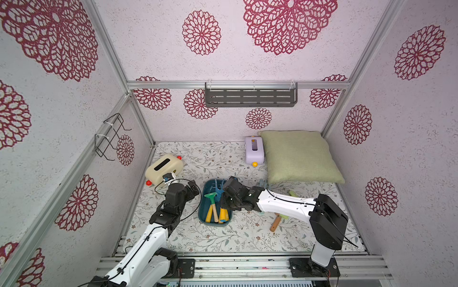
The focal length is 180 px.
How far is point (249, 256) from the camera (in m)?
0.785
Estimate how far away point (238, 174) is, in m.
1.070
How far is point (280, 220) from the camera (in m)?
0.886
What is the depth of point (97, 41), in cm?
76.0
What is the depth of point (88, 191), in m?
0.719
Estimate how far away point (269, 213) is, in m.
0.919
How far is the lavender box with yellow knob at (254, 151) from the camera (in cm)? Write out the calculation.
Endpoints: (244, 151), (264, 151)
Actual span ≈ 11.9 cm
Span in the image = 264 - 244 = 20 px
Depth = focal length * actual span / span in the image = 180 * 11.9 / 20 = 107.1 cm
